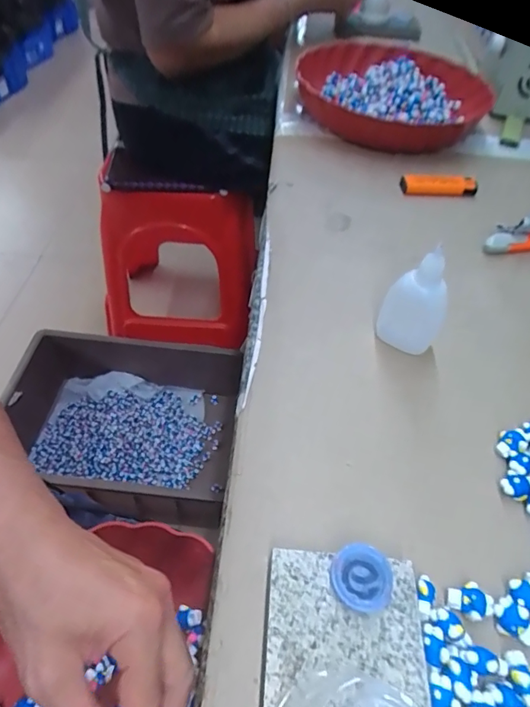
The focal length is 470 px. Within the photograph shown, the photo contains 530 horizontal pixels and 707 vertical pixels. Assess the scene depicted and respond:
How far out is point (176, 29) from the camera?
632 millimetres

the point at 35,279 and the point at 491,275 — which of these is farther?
the point at 35,279

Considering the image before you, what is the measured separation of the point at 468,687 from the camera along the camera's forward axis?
0.708ft

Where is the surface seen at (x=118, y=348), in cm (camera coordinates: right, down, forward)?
(-36.0, -1.2, 115.1)

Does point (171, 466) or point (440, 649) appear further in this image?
point (171, 466)

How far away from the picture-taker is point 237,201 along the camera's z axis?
0.878m

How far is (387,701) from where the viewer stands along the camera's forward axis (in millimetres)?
158

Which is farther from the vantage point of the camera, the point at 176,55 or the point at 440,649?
the point at 176,55

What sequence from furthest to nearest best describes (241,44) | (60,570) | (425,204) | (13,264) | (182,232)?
(13,264), (182,232), (241,44), (425,204), (60,570)

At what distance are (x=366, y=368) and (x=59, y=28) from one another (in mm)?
2710

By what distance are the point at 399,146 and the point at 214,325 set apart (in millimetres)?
662

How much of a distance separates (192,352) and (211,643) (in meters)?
0.877

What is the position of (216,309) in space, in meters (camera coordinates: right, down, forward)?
(-0.143, -0.131, 1.383)

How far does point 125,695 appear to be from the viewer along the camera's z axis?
20.4 centimetres

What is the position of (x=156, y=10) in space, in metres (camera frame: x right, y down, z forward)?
(-0.148, -0.467, 0.635)

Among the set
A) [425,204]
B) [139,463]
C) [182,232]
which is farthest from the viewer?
[182,232]

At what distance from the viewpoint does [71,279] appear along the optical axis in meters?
1.871

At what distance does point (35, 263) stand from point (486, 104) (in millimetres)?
1724

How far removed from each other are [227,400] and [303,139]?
70.5cm

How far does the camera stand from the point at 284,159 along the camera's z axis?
0.529m

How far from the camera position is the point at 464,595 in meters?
0.244

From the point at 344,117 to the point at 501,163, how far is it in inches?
7.97

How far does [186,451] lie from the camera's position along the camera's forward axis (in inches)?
41.44
